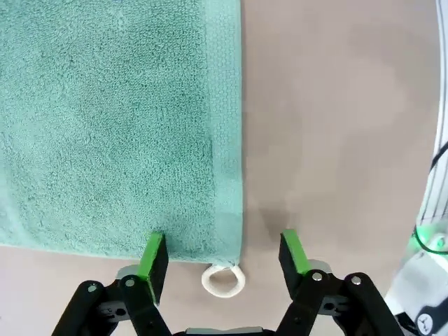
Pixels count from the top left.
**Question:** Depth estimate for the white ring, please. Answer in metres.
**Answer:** About 0.164m.

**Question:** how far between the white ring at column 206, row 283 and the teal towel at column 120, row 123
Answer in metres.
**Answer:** About 0.117m.

